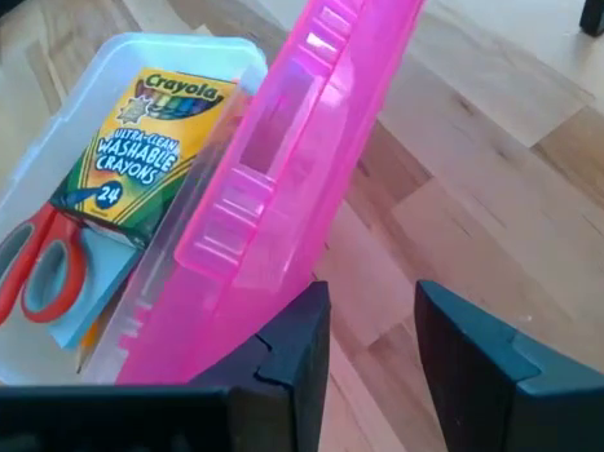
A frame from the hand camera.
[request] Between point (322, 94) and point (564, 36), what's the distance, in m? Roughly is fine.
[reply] 0.20 m.
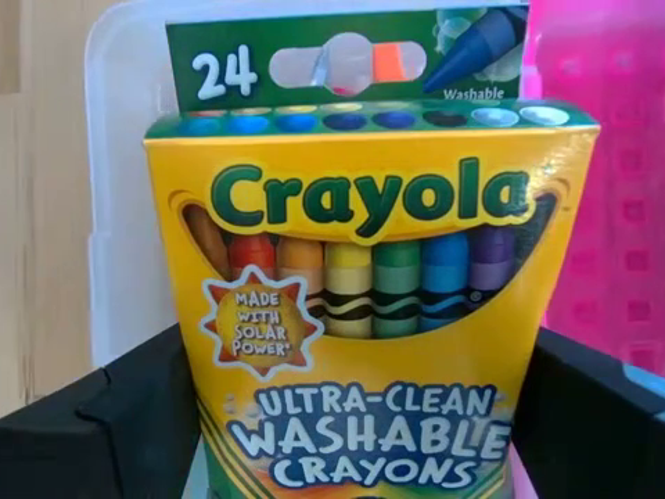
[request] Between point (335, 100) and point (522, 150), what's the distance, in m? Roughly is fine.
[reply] 0.03 m.
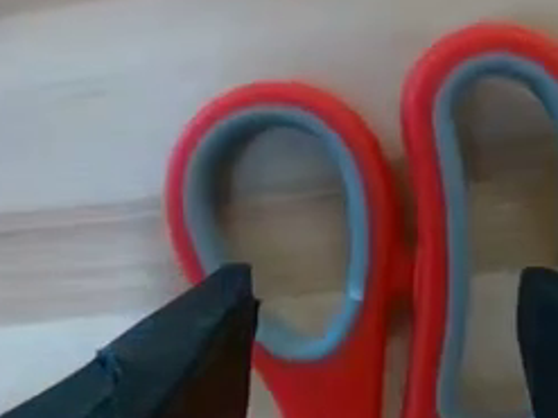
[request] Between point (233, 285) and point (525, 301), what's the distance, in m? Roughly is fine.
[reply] 0.04 m.
